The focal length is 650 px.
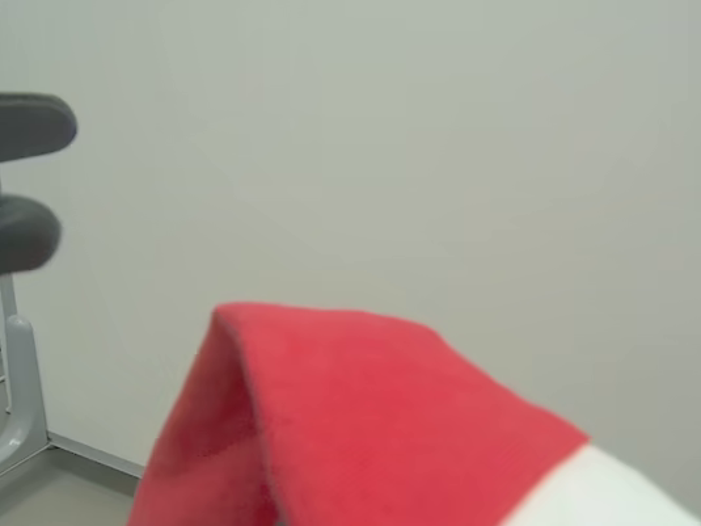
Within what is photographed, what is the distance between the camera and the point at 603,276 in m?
0.510

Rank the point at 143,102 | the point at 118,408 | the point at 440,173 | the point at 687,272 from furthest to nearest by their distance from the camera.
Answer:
the point at 118,408 > the point at 143,102 > the point at 440,173 > the point at 687,272

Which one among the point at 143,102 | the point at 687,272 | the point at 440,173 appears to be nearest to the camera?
the point at 687,272

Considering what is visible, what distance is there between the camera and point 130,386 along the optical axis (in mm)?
779

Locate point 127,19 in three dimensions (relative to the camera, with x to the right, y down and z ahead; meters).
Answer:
(-0.209, -0.228, 0.639)

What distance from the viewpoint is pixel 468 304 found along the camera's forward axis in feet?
1.861

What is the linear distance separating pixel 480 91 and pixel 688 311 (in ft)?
0.793

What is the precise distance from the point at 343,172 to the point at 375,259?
83 millimetres

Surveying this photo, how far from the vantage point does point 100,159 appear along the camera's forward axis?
2.300 feet

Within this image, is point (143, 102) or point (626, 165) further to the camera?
point (143, 102)

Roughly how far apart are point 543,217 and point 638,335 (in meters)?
0.126

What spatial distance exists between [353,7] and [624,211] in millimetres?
274

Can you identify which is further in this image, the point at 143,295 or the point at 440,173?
the point at 143,295

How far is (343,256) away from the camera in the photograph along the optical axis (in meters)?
0.608

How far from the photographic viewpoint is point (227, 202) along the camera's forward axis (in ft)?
2.121

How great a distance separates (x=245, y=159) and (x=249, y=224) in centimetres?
6.3

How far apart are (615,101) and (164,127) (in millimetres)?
419

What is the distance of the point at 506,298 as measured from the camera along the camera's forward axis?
55.0 cm

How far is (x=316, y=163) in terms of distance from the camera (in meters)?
0.595

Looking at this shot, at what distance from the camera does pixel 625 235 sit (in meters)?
0.495

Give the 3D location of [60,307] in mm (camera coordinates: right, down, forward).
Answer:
(-346, 55, 792)

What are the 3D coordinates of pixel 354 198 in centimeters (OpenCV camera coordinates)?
(0.4, -5.7, 58.8)
